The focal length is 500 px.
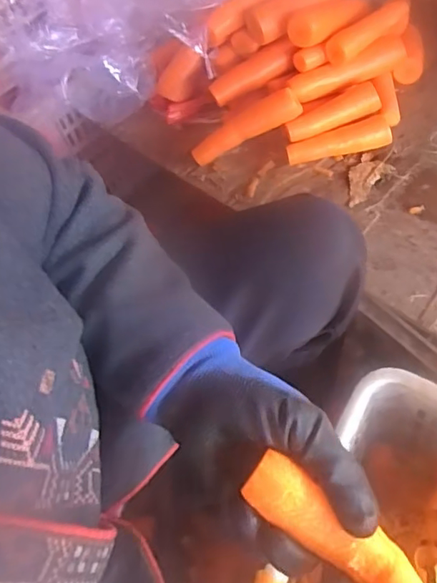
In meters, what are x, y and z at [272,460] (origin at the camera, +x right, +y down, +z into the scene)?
(0.033, 0.090, 0.296)

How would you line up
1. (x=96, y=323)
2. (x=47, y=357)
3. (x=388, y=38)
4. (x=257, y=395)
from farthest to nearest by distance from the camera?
(x=388, y=38), (x=96, y=323), (x=257, y=395), (x=47, y=357)

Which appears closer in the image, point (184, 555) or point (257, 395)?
point (257, 395)

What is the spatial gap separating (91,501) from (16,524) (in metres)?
0.07

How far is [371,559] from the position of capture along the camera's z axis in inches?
10.99

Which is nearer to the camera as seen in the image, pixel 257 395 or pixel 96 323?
pixel 257 395

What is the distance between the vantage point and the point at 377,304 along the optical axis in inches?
22.02

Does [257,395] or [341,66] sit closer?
[257,395]

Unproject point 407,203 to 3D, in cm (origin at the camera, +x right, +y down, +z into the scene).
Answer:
(24.4, -11.5, 60.7)

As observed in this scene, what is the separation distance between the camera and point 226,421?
31.8 cm

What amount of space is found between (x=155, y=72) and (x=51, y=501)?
26.57 inches

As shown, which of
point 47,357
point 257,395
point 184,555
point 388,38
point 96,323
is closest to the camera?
point 47,357

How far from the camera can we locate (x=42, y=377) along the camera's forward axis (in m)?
0.25

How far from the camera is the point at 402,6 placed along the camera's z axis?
0.66 meters

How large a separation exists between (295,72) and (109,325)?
19.76 inches

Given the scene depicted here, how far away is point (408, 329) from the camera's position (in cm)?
54.6

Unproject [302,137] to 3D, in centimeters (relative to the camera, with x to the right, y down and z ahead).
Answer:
(11.8, -21.6, 66.4)

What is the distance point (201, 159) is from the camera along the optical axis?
708mm

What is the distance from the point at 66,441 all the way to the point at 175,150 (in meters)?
0.53

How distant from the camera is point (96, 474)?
320 millimetres

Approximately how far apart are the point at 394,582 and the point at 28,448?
7.69 inches

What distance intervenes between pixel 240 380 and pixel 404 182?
430mm

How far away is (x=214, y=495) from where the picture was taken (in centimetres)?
31.7
